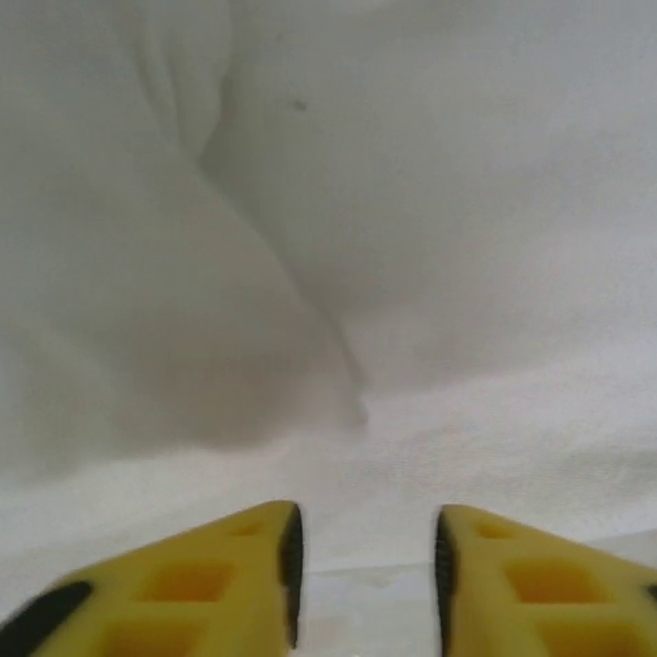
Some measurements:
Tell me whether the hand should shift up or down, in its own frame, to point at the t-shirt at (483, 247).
Up.
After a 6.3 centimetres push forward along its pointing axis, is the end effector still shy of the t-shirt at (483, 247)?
No.
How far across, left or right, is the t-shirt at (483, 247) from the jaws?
Right by 22 millimetres.
